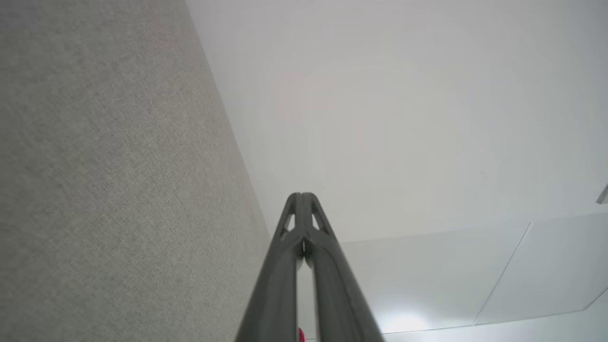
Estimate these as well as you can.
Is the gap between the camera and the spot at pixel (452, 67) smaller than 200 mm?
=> No.
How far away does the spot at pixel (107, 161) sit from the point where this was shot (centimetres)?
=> About 16.0 cm.
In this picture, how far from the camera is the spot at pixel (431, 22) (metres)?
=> About 0.414 m.
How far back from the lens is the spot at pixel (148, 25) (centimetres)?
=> About 22.4 cm.
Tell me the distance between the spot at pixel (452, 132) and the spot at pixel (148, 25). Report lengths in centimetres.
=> About 58.9 cm.
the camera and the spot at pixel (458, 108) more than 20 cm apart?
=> Yes.
